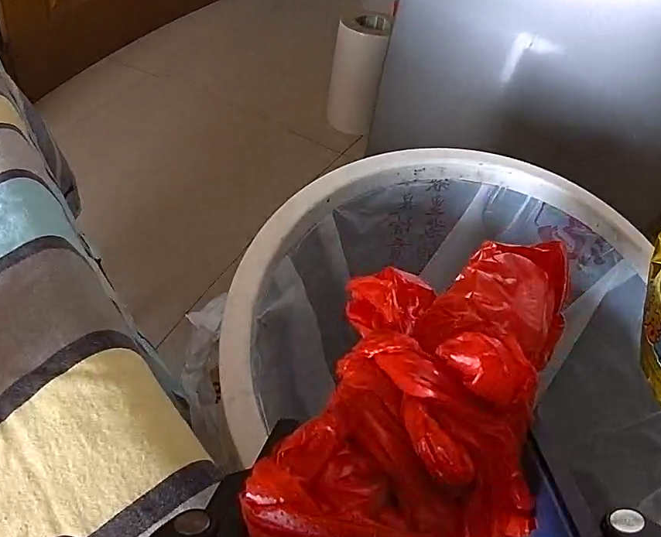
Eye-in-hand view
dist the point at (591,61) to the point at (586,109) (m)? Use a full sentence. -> From the point at (591,61) to the point at (586,109) it is 0.071 m.
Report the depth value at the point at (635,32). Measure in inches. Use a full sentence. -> The range from the camera to the point at (635,32) is 17.0 in.
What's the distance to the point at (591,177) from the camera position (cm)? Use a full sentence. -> The point at (591,177) is at a depth of 60.3 cm.
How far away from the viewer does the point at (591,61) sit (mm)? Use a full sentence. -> Along the camera's viewing axis, the point at (591,61) is 493 mm out.
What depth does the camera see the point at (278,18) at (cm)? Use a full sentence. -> The point at (278,18) is at a depth of 138.3 cm.
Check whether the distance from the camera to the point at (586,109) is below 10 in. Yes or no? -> no
